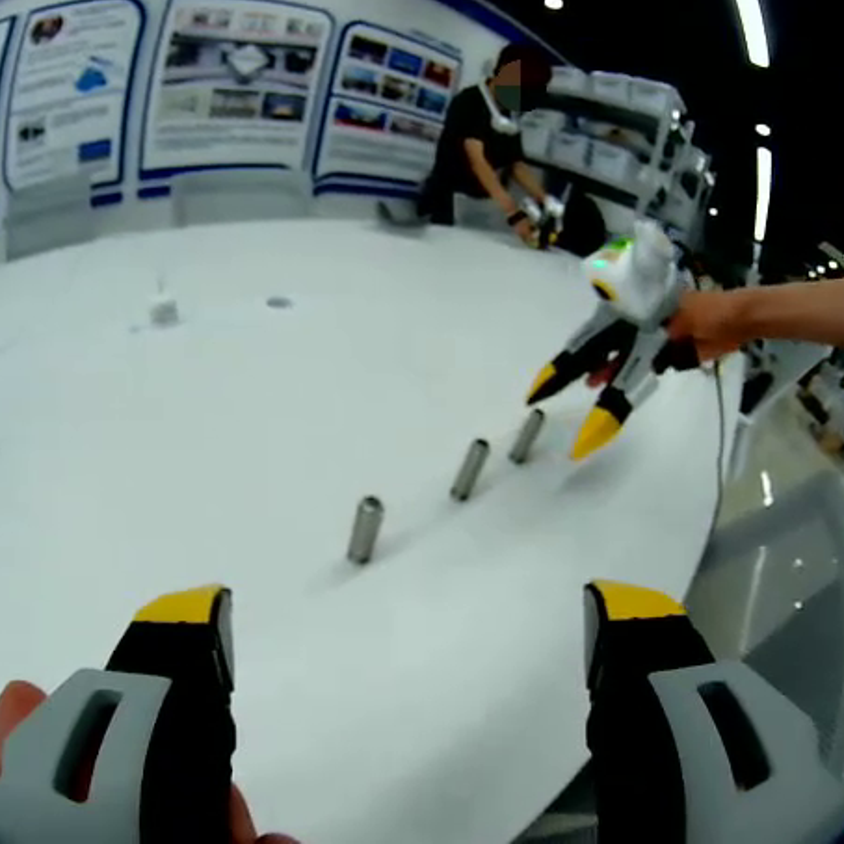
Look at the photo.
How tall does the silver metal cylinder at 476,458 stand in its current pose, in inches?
2.1
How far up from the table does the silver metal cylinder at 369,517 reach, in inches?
2.2
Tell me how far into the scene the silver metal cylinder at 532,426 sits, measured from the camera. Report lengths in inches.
13.1
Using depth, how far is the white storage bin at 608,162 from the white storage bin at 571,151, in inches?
11.4
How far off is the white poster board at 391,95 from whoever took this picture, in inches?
75.0
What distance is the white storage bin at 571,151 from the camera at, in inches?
81.8
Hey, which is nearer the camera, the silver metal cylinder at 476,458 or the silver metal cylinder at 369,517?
silver metal cylinder at 369,517
